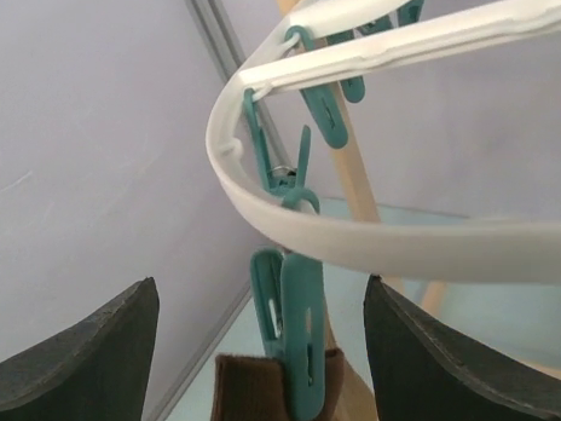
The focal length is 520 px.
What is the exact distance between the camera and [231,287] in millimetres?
828

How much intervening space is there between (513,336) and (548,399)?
57.2 cm

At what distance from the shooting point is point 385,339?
12.3 cm

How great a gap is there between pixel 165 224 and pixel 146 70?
20.1 cm

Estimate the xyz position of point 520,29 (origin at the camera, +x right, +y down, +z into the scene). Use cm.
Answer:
(9.6, -7.2, 21.4)

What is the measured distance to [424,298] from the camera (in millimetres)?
654

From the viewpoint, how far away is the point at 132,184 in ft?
2.17

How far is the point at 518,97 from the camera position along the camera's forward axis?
0.57m

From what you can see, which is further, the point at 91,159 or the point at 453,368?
the point at 91,159

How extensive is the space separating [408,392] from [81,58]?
0.58 m

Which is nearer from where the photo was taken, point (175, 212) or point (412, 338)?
point (412, 338)

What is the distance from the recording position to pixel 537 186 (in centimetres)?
63.8

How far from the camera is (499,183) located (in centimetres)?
66.5

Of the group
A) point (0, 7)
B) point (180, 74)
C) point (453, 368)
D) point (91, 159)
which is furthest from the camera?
point (180, 74)

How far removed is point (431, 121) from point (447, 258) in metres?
0.56

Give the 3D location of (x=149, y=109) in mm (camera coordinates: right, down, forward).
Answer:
(-168, -129, 668)

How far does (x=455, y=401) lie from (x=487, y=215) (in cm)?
68.2

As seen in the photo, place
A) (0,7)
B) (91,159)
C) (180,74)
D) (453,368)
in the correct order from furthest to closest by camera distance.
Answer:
(180,74) → (91,159) → (0,7) → (453,368)

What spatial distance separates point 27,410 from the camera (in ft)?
0.21

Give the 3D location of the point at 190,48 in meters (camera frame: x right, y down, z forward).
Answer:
(-0.122, -0.217, 0.709)

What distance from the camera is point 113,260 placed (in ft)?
2.13

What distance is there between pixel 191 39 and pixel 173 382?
477 mm
